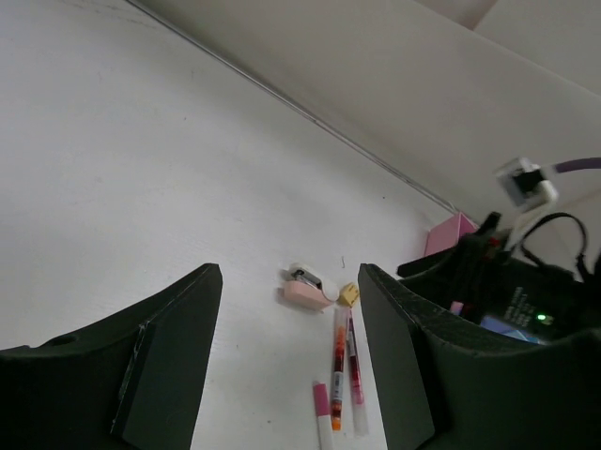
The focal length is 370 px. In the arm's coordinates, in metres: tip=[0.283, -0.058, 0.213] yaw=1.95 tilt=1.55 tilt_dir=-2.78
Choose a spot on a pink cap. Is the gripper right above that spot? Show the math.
Pink cap: pixel (320, 391)
Where the gripper would land: (137, 382)
Offset right in the image ≈ 0.180 m
Offset up in the image ≈ 0.018 m (as if seen from straight overhead; perspective puts the point's pixel below the landing spot)
Image right, in the arm's axes = (cos(yaw), sin(yaw)) = (cos(1.95), sin(1.95)) = (-0.370, 0.929)
Image up, in the arm's axes = (-sin(yaw), cos(yaw)) = (-0.929, -0.370)
Move = offset right · image right + offset up · image up = 0.180 · (-0.370, 0.929) + 0.018 · (-0.929, -0.370) = (-0.083, 0.161) m
Target = tip + move = (0.283, -0.058) + (-0.083, 0.161) = (0.200, 0.103) m
Distance to move = √((-0.083)² + 0.161²) = 0.181 m
Lined up (within 0.02 m)? 0.181 ≥ 0.02, so no
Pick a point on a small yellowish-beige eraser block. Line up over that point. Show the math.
Small yellowish-beige eraser block: pixel (349, 294)
Where the gripper would land: (137, 382)
Offset right in the image ≈ 0.225 m
Offset up in the image ≈ 0.138 m
Image right, in the arm's axes = (cos(yaw), sin(yaw)) = (cos(1.95), sin(1.95)) = (-0.370, 0.929)
Image up, in the arm's axes = (-sin(yaw), cos(yaw)) = (-0.929, -0.370)
Move = offset right · image right + offset up · image up = 0.225 · (-0.370, 0.929) + 0.138 · (-0.929, -0.370) = (-0.211, 0.158) m
Target = tip + move = (0.283, -0.058) + (-0.211, 0.158) = (0.072, 0.100) m
Distance to move = √((-0.211)² + 0.158²) = 0.264 m
Lined up before the move (within 0.02 m)? 0.264 ≥ 0.02, so no
